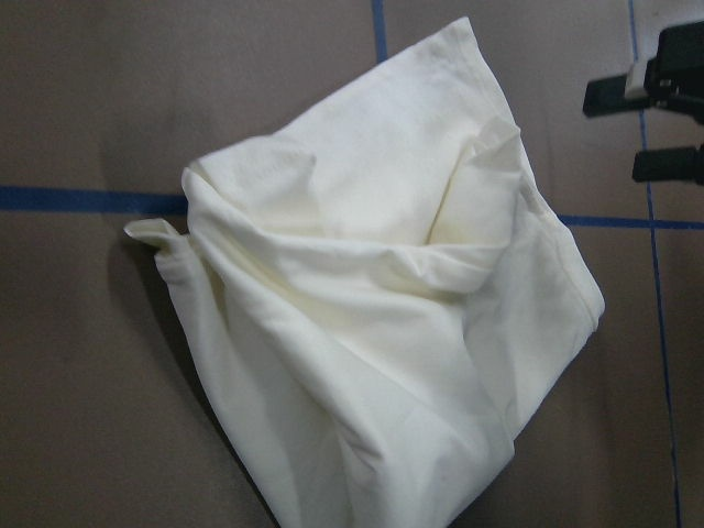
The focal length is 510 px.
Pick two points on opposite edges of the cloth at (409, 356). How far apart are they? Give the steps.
Actual span: about 25.8 cm
Edges: (294, 120), (477, 494)
Apparent span = sqrt((477 - 294)^2 + (494 - 120)^2) = 416 px
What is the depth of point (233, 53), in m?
0.275
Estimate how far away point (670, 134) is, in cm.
62.5
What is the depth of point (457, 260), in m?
0.308
